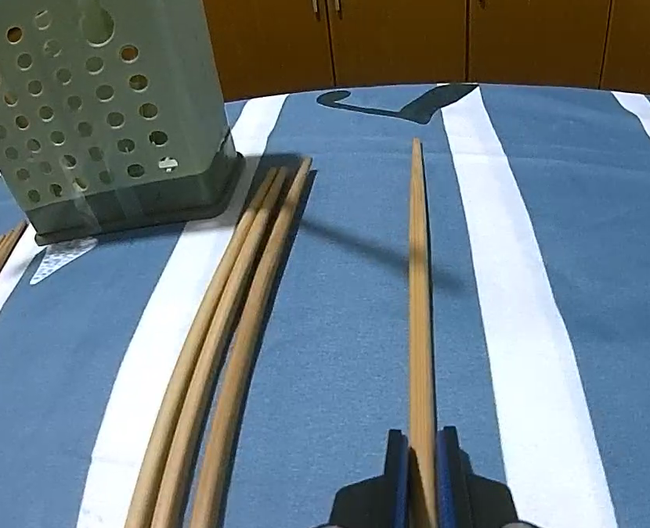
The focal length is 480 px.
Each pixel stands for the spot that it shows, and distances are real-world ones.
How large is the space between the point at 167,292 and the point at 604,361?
168mm

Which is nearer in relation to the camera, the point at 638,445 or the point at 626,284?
the point at 638,445

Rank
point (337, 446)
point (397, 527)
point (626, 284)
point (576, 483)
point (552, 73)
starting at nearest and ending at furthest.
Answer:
point (397, 527) → point (576, 483) → point (337, 446) → point (626, 284) → point (552, 73)

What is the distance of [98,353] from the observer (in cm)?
17.6

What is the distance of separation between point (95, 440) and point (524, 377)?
0.14m

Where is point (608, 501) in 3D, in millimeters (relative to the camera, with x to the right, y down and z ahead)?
(74, 62, 100)

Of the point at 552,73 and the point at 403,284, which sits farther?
the point at 552,73

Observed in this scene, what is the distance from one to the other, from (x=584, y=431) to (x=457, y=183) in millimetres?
134

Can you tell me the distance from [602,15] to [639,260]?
4.332 feet

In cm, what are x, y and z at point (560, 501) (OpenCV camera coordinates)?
(6.0, 6.2, 10.4)

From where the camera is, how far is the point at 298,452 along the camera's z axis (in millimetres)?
131

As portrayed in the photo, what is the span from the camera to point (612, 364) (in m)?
0.13

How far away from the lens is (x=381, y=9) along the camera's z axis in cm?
117.7

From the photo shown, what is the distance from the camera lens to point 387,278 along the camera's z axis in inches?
7.02

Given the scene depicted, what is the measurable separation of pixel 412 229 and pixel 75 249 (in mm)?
177

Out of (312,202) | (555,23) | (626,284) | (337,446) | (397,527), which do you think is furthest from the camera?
(555,23)

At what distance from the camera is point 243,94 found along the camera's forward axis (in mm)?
1382

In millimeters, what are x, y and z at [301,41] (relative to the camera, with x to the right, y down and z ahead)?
(-91, -628, 1261)

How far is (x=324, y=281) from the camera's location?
18.3 cm

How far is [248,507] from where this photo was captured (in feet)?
0.40

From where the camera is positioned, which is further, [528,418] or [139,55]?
[139,55]

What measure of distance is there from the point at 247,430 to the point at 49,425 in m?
0.08

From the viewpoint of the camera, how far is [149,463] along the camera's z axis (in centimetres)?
13.2
